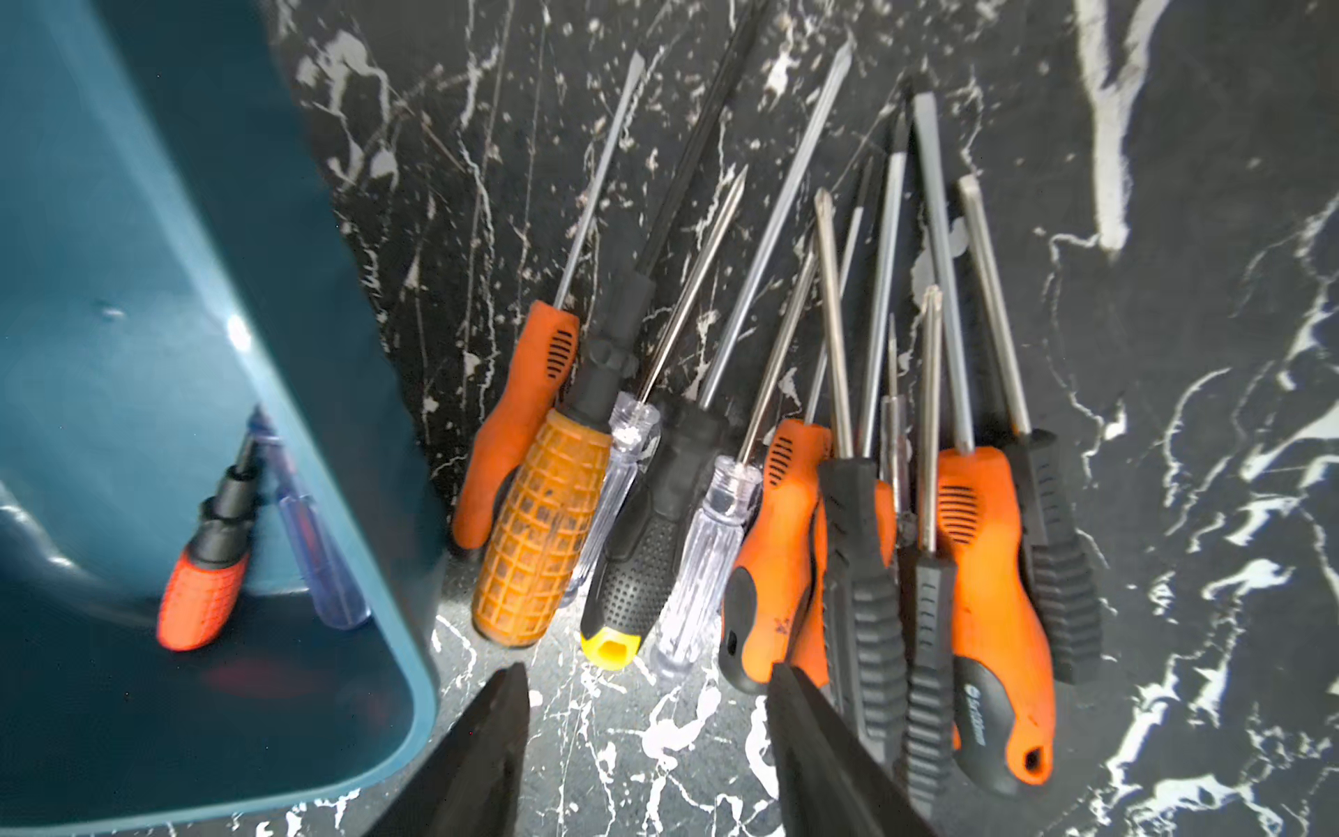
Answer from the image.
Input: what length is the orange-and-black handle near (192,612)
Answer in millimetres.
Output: 70 millimeters
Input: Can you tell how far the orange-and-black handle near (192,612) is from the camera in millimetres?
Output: 155 millimeters
